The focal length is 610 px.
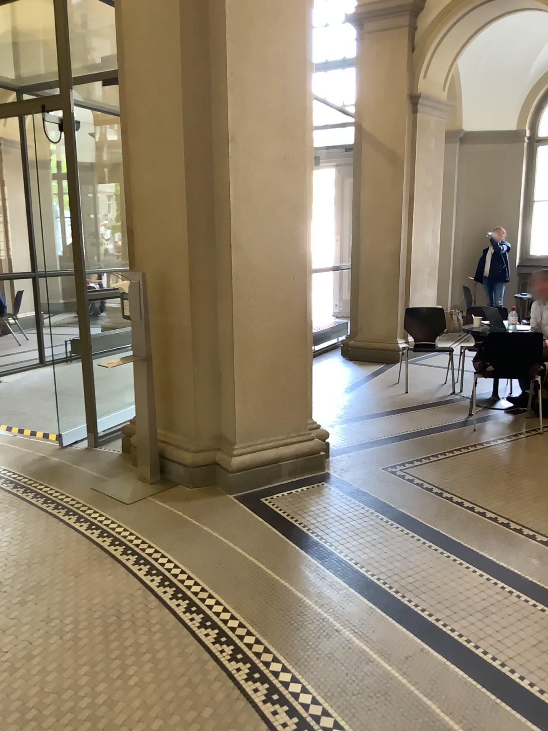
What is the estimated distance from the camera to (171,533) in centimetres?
321

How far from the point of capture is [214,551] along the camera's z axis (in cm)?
303

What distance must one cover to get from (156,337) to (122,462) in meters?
0.97

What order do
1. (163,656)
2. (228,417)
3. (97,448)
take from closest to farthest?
(163,656) → (228,417) → (97,448)

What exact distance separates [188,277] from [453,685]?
8.56 feet

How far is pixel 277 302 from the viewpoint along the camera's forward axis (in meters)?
3.77

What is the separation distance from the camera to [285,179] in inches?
143

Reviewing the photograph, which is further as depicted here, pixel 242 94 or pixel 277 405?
pixel 277 405

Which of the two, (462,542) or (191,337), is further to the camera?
(191,337)

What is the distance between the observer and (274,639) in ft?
7.74

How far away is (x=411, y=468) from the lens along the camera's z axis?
412 centimetres

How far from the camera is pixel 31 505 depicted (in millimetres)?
3586

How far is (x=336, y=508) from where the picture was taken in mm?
3512

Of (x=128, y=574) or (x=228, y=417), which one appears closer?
(x=128, y=574)

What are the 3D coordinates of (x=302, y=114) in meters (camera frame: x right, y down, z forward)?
(0.16, -1.48, 3.62)

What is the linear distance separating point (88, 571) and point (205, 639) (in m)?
0.79

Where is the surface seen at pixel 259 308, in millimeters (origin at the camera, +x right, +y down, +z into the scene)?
(-94, -336, 3723)

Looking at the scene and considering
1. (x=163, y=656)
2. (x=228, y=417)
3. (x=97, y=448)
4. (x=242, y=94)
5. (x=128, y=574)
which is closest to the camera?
(x=163, y=656)

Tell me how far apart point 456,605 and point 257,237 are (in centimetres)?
225

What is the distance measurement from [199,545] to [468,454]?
7.22 ft

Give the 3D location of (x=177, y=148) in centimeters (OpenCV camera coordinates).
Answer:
(-59, -128, 363)

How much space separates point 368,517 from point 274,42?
2.73 meters

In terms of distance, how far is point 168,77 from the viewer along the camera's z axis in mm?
3564
